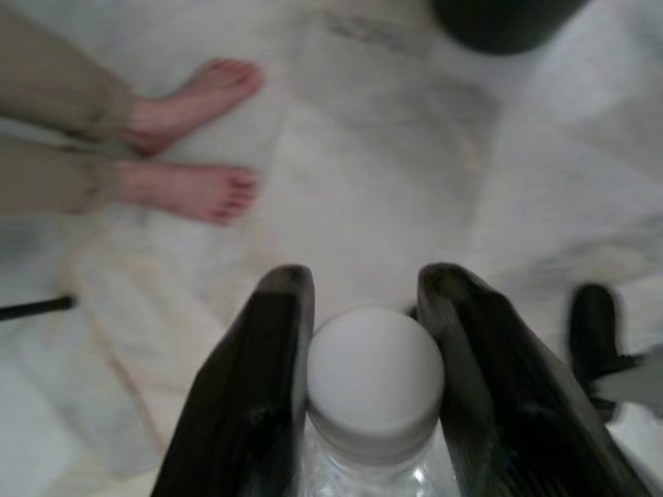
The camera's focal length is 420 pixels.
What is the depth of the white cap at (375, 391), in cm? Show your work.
Real size ~ 2.9 cm
Edges: (375, 309), (375, 463)
Apparent size = 463 - 309 = 154 px
Distance = focal length * real size / apparent size = 420 * 2.9 / 154 = 7.9 cm
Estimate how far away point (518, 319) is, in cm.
7.0
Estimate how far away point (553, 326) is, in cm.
61.1
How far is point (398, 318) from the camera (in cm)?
8.8
